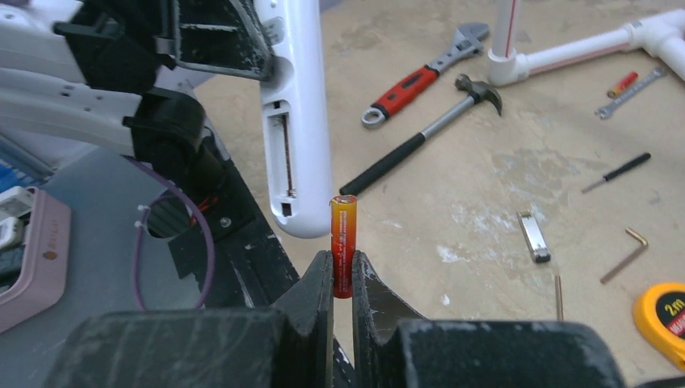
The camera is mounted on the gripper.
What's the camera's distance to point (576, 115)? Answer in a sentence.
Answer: By my estimate, point (576, 115) is 41.7 centimetres from the camera.
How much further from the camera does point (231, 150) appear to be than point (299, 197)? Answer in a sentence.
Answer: The camera's distance to point (231, 150) is greater than its distance to point (299, 197) by 35.4 centimetres.
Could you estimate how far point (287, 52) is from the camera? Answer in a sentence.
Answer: Looking through the camera, point (287, 52) is about 17.2 centimetres away.
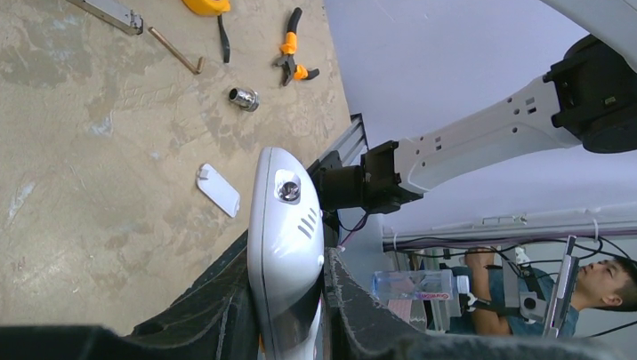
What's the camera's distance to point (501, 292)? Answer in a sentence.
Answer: By my estimate, point (501, 292) is 88.4 centimetres from the camera.
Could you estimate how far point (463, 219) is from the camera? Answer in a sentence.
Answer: Looking through the camera, point (463, 219) is about 86.1 centimetres away.
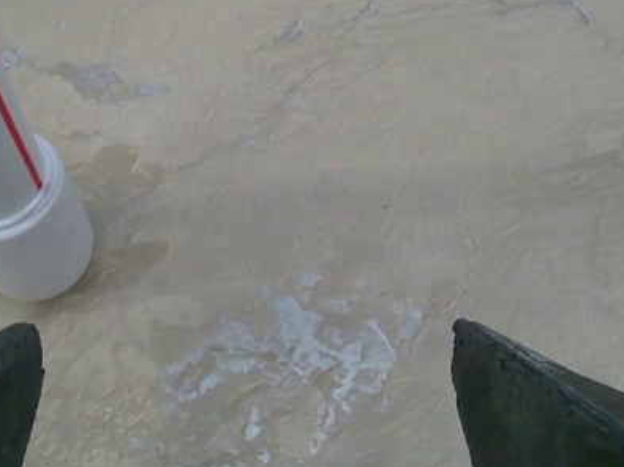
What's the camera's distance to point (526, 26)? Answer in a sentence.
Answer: By my estimate, point (526, 26) is 26.4 centimetres from the camera.
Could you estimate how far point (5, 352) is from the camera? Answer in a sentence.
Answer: Looking through the camera, point (5, 352) is about 12.0 centimetres away.
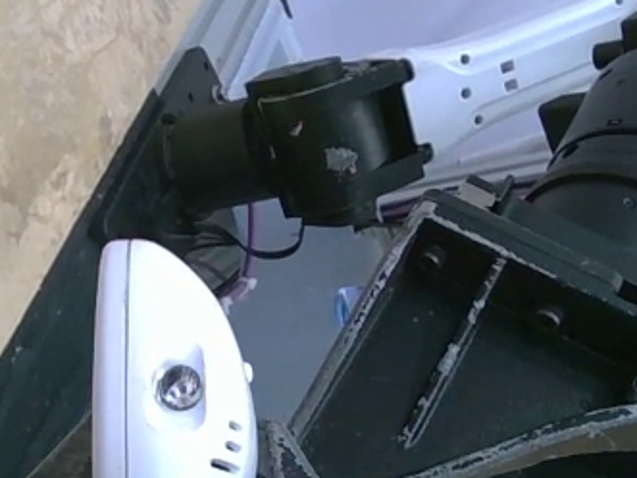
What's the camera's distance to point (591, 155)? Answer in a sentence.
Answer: By my estimate, point (591, 155) is 24.4 centimetres from the camera.
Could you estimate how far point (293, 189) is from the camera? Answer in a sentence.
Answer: Looking through the camera, point (293, 189) is about 45.4 centimetres away.
